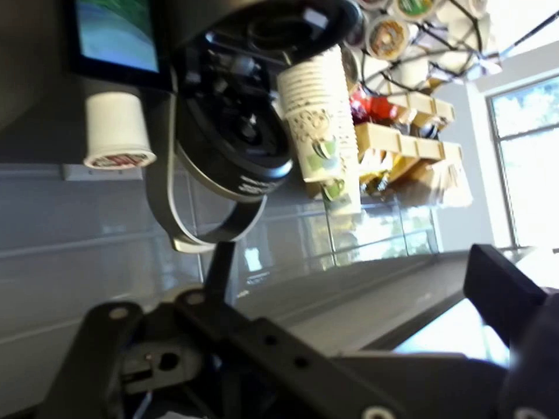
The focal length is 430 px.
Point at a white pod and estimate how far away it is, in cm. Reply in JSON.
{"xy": [118, 128], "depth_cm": 29.2}
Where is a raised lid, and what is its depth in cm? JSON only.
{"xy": [237, 134], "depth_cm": 34.4}
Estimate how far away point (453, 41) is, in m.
0.501
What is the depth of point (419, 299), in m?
0.835
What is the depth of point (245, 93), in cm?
36.4
